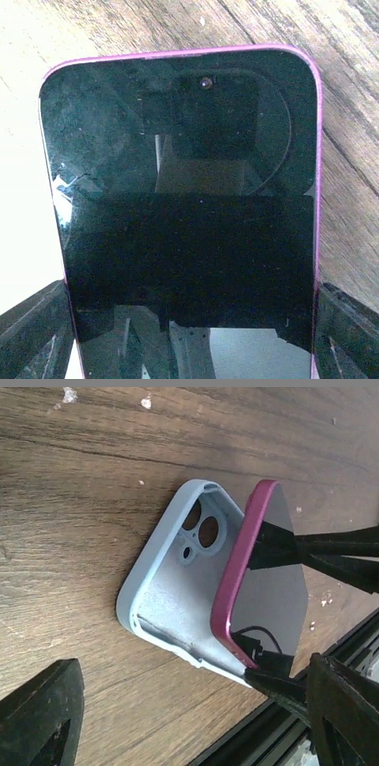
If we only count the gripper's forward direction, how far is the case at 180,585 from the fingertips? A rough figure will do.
About 79 millimeters.

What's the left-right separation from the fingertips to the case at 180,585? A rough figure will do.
7 millimeters left.

